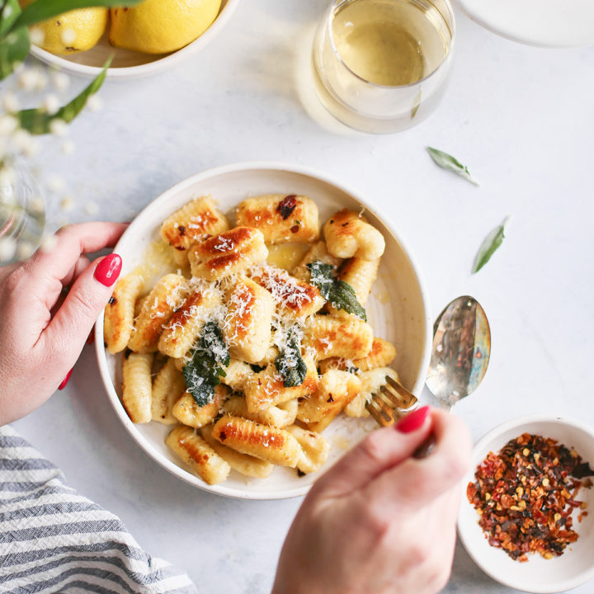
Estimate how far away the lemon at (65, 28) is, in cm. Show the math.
Edge pixels: (31, 35), (107, 21)
Real span: about 4.4 cm
Span in pixels = sqrt((107 - 31)^2 + (35 - 21)^2) = 77 px
Focal length: about 1260 px
Distance = focal length * real span / span in pixels = 1260 * 4.4 / 77 = 72.0 cm
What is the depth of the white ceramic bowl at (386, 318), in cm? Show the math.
Edge pixels: (262, 162), (262, 500)
Real span: about 20.2 cm
Span in pixels = 500 - 162 = 338 px
Distance = focal length * real span / span in pixels = 1260 * 20.2 / 338 = 75.3 cm
